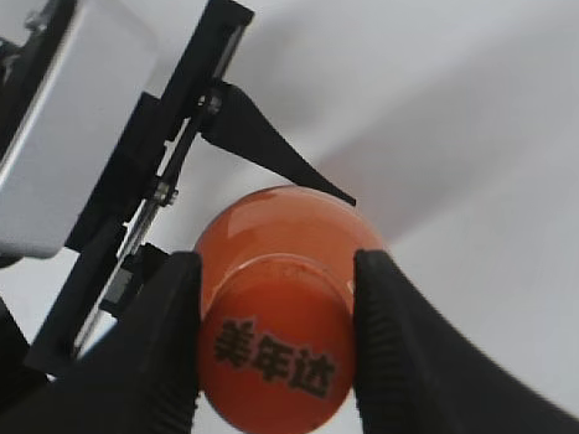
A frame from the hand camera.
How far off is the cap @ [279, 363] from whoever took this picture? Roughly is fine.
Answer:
11 centimetres
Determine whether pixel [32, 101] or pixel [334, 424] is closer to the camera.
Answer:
pixel [32, 101]
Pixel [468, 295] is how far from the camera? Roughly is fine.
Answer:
36 centimetres
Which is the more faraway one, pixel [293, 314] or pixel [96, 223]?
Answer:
pixel [96, 223]
